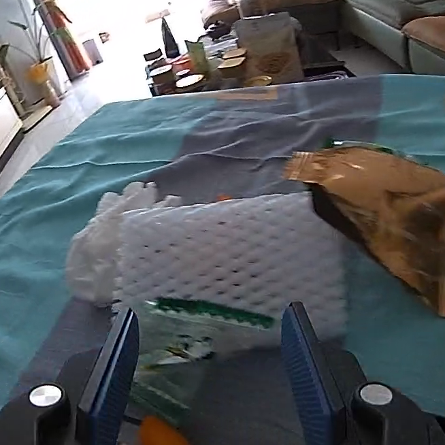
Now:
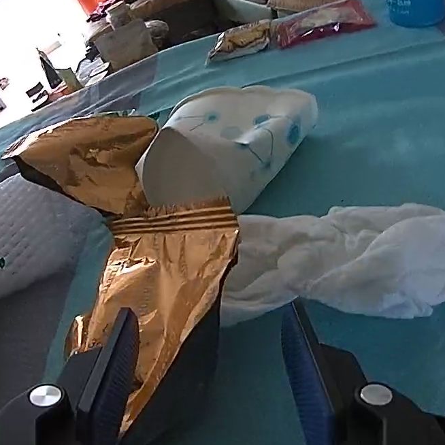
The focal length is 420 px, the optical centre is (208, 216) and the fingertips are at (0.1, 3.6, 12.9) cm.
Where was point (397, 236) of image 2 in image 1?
out of view
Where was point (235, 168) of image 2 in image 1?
out of view
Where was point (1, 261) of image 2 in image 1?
[265, 319]
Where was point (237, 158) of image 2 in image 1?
out of view
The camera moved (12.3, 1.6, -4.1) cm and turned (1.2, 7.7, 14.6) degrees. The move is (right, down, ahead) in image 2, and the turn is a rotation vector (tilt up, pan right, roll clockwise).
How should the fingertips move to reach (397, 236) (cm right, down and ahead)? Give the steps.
In image 1: out of view, so can't triangulate
Depth by eye ≈ 12.0 cm
Right of the camera ≈ 5.8 cm
Down from the camera ≈ 0.6 cm
Offset = (right, down, depth) − fingertips = (5.8, 0.6, 12.0) − (0.1, 3.6, 12.9) = (5.7, -3.0, -0.9) cm
If I closed now, would that point be between the fingertips? no
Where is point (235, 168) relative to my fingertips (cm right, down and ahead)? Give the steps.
In image 1: out of view, so can't triangulate
Depth by eye ≈ 18.1 cm
Right of the camera = (x − centre x) × depth / focal length = (235 − 208) × 18.1 / 420 = 1.2 cm
Down from the camera = (y − centre y) × depth / focal length = (168 − 216) × 18.1 / 420 = -2.1 cm
Offset = (right, down, depth) − fingertips = (1.2, -2.1, 18.1) − (0.1, 3.6, 12.9) = (1.1, -5.7, 5.2) cm
If I closed now, would that point be between the fingertips? no
